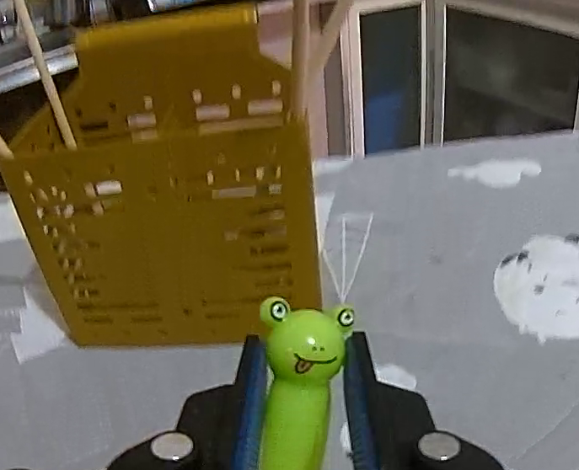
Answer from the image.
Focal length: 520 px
[request] Does the gap between the lens and pixel (503, 52) exceed 0.56m? True or false?
[reply] True.
[request] Tell me which of pixel (458, 275) and pixel (494, 76) sits nearer to the lens.
[reply] Pixel (458, 275).
[request] Looking at this photo, what's the depth of pixel (406, 296)?
[reply] 0.304m.
[request] How far from pixel (93, 210) is pixel (204, 168)?
[reply] 0.062m.
